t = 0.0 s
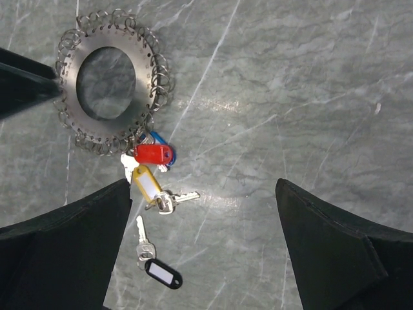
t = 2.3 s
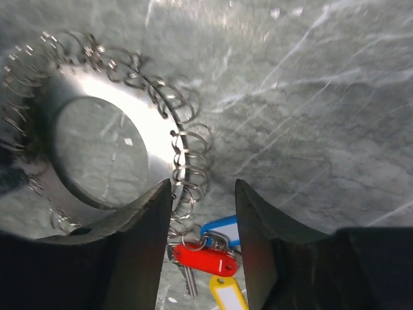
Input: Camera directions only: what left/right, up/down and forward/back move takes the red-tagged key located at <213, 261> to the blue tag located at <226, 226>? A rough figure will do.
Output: Right 1 cm, up 3 cm and back 1 cm
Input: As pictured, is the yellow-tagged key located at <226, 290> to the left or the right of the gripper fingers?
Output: Right
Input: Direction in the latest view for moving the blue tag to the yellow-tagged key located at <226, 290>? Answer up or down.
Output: Down
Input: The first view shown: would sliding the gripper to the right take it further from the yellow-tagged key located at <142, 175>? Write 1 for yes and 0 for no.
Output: 1
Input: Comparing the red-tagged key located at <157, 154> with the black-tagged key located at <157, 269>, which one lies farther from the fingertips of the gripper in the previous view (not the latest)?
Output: The black-tagged key
